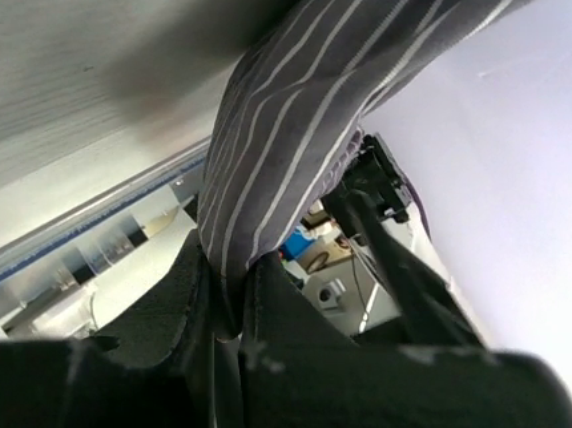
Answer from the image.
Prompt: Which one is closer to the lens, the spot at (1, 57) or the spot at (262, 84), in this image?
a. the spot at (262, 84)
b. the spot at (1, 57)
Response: b

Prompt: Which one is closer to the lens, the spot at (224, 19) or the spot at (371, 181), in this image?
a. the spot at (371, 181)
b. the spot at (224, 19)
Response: b

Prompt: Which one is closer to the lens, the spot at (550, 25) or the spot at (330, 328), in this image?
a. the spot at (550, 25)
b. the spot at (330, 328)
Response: b

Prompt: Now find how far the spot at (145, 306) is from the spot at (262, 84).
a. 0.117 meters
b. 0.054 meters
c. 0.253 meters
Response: b

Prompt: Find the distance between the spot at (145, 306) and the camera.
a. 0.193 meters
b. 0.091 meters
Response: b

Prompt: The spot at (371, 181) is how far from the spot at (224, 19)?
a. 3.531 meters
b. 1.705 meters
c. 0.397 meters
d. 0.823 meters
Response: c

